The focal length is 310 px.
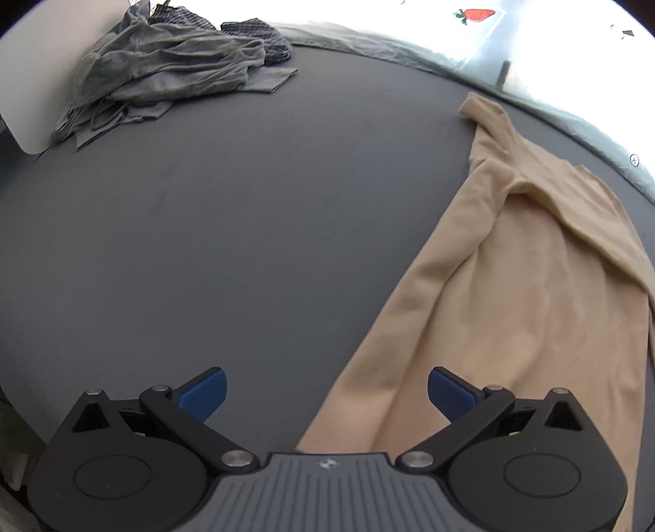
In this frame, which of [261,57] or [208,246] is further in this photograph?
[261,57]

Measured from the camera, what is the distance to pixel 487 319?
207mm

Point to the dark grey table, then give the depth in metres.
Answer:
(245,225), 0.251 metres

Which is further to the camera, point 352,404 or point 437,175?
point 437,175

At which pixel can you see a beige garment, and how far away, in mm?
(511,286), 220 mm

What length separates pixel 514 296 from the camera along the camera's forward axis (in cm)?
21.7

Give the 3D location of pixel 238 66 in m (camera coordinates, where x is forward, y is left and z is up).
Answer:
(0.353, 0.132, 0.348)

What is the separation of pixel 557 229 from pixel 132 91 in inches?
23.86

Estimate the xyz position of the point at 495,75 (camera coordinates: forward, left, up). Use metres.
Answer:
(0.397, -0.324, 0.417)

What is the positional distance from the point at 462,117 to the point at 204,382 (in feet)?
1.526

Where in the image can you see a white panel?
[24,102]

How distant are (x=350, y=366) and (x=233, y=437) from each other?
89 millimetres

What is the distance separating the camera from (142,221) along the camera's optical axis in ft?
0.820

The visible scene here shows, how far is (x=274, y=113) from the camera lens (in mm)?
337

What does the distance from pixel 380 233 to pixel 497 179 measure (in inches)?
5.63

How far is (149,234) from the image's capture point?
24.3 centimetres

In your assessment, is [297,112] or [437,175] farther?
[297,112]

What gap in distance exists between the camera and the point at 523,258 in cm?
23.4

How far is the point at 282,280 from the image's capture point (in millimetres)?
228

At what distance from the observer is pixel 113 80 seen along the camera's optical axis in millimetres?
299
